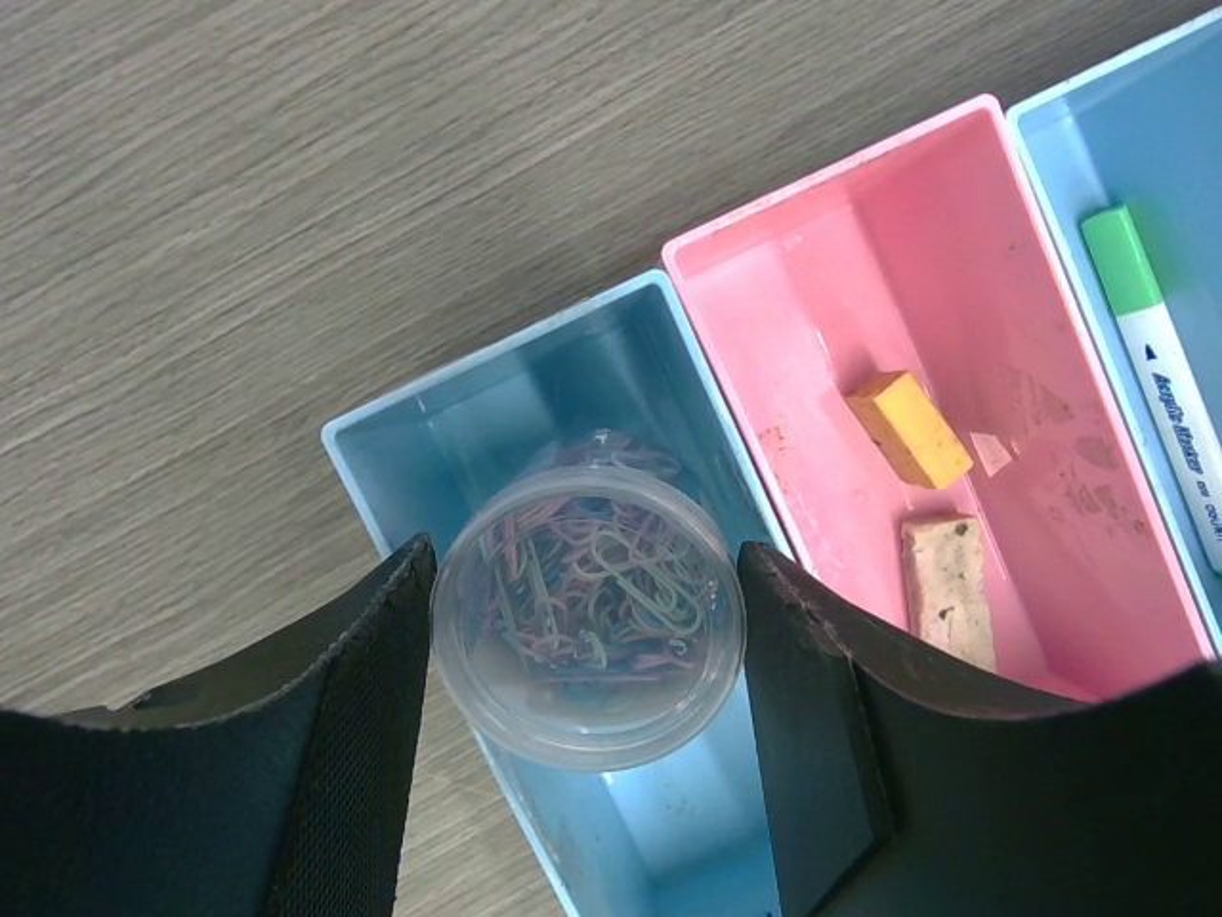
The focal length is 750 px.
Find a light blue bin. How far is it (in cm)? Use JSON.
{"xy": [663, 839], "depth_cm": 22.6}
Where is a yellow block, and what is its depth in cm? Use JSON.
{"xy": [898, 411], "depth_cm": 19.8}
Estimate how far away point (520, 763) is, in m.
0.160
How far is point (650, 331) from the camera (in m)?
0.195
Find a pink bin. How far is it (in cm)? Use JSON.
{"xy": [902, 258], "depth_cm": 20.3}
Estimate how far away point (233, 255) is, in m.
0.207
